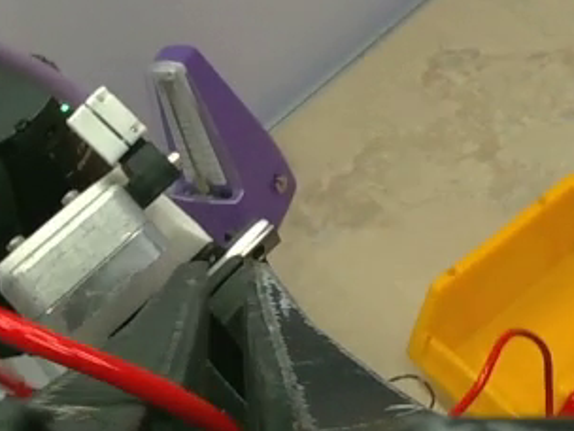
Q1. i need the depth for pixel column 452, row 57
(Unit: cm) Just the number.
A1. 82.2

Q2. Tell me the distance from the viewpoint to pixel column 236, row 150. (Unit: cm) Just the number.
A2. 67.5

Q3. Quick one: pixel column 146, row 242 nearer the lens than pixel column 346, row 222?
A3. yes

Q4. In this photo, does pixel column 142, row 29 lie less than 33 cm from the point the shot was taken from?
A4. no

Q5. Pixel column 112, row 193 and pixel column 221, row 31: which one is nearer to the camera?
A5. pixel column 112, row 193

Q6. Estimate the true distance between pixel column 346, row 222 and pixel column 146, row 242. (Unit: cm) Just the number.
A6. 52.6

